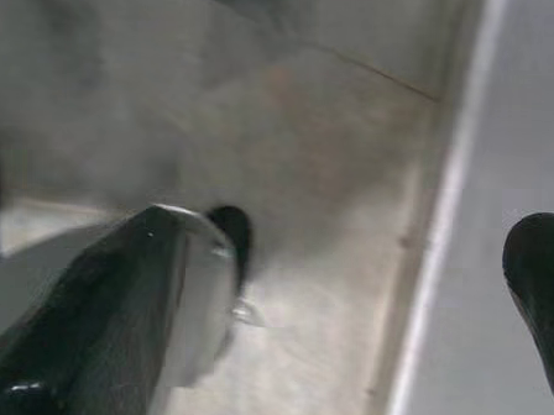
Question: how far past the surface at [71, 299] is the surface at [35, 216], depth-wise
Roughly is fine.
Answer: 539 mm.

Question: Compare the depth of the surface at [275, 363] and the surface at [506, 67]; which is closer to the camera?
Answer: The surface at [506, 67].

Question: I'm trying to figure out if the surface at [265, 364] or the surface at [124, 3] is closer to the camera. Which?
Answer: The surface at [124, 3].

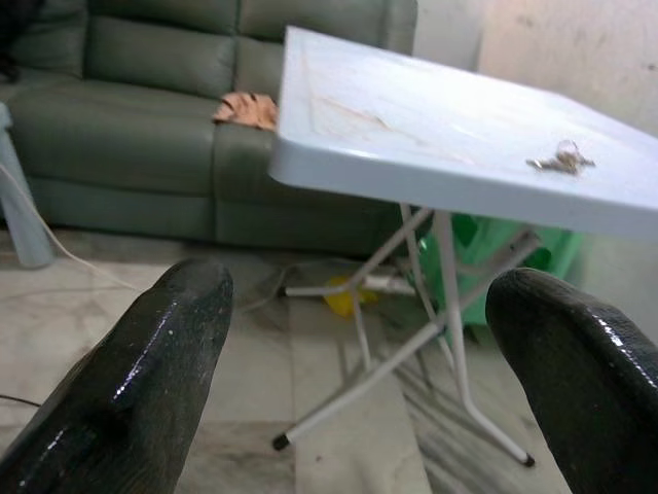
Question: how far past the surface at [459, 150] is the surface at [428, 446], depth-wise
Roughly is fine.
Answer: 463 mm.

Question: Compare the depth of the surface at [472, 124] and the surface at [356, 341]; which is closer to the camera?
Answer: The surface at [472, 124].

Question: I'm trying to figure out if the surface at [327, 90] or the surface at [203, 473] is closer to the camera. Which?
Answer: The surface at [327, 90].

